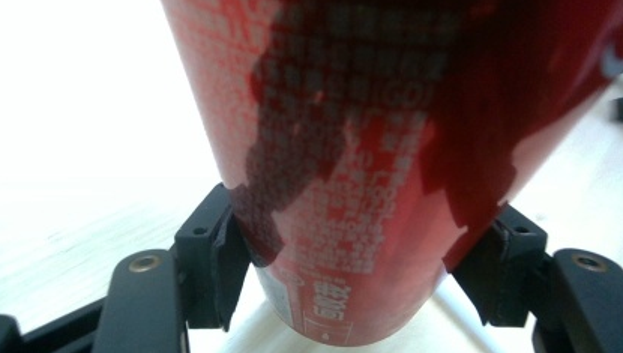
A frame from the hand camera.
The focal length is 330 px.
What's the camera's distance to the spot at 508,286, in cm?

7.3

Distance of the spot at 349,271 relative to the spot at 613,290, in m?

0.047

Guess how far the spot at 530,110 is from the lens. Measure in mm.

39

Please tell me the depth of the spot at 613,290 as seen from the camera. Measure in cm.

5.7

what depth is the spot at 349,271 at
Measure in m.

0.064

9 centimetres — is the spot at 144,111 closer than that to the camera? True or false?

false

